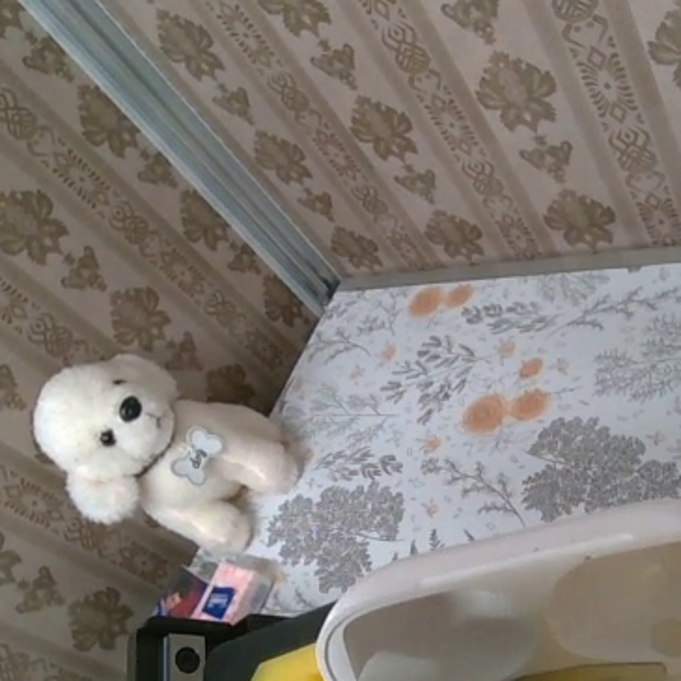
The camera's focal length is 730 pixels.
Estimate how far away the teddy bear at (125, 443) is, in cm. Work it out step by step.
Real span: about 20.0 cm
Edge pixels: (37, 401), (236, 496)
Apparent span = sqrt((236 - 37)^2 + (496 - 401)^2) = 221 px
Depth = focal length * real span / apparent span = 730 * 20.0 / 221 = 66.1 cm
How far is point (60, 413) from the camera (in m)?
0.621
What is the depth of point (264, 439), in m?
0.713
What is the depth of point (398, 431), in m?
0.672
